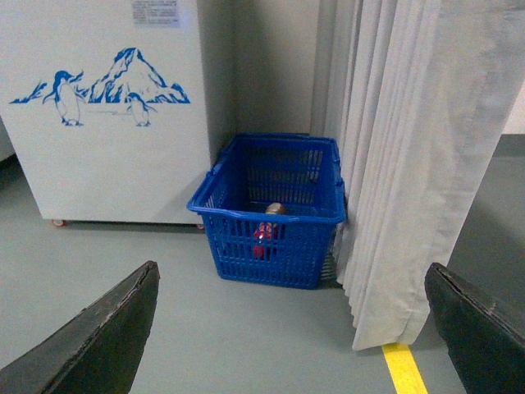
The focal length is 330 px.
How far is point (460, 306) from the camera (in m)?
0.084
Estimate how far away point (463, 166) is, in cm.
42.3
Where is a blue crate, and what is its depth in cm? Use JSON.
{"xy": [221, 200], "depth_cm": 82.3}
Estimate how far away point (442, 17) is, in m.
0.346
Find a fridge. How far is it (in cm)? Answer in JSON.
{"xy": [117, 93], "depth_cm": 72.1}
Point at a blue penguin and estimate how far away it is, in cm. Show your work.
Position in the image: (66, 98)
Edge pixels: (62, 123), (65, 71)
Apparent span = √((65 − 62)² + (123 − 71)²) = 52 px
Real span ≈ 12.0 cm
Distance = focal length × real span / apparent span = 330 × 12.0 / 52 = 76.2 cm
